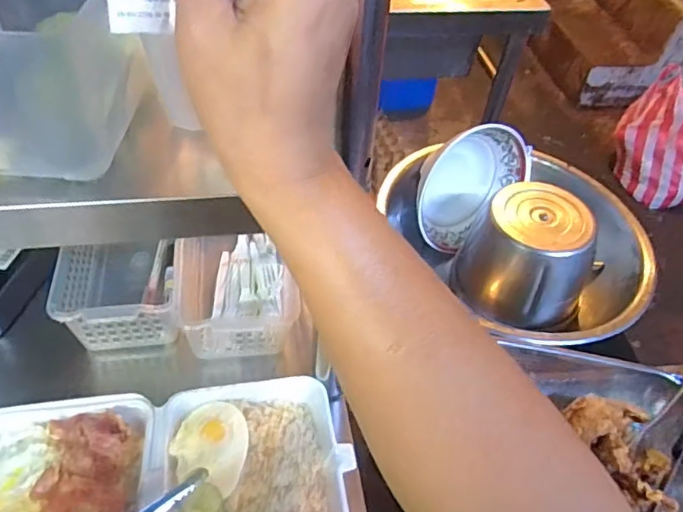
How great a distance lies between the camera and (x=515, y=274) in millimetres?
728

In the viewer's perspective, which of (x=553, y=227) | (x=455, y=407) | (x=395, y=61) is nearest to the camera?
(x=455, y=407)

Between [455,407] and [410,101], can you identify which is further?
[410,101]

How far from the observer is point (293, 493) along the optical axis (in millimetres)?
522

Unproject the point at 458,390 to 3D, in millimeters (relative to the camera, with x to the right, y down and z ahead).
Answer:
(48, 56, 234)

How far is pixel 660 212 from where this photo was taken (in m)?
1.975

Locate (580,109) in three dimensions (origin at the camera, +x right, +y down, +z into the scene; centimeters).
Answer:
(97.8, -60.1, 232.5)

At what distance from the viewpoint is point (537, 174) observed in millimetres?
904

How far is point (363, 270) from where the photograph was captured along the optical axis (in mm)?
244

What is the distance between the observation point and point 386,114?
6.674 ft

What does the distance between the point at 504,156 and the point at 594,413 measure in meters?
0.421

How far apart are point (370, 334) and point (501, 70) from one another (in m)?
1.088

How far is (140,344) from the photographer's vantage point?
0.631 metres

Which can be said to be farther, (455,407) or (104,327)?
(104,327)

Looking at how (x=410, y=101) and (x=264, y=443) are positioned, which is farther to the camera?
(x=410, y=101)

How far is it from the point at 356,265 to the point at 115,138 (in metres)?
0.243

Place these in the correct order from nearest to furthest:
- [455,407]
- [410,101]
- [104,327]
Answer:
[455,407] < [104,327] < [410,101]

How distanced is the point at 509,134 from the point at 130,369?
604 millimetres

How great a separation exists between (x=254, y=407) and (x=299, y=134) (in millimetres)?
403

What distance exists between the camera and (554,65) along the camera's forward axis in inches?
94.48

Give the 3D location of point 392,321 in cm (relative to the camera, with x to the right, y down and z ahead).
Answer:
(2.2, 2.8, 24.3)

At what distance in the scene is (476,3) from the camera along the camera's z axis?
112.0 centimetres

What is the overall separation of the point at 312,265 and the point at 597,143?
220.8 cm
